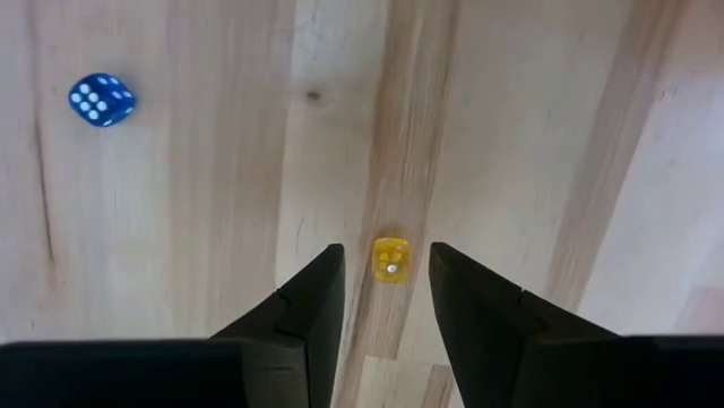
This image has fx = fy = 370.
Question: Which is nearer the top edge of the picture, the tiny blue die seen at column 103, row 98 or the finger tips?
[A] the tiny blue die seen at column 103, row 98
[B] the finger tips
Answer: A

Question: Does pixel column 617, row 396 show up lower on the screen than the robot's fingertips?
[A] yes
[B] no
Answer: A

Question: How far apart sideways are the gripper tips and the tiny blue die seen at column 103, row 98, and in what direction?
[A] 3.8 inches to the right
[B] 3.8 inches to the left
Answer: B

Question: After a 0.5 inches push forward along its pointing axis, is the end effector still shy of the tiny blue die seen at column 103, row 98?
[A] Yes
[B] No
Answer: A

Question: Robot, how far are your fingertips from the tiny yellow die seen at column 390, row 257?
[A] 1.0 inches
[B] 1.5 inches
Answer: B

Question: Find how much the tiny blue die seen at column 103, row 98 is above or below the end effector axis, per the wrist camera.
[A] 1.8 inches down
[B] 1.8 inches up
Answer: B

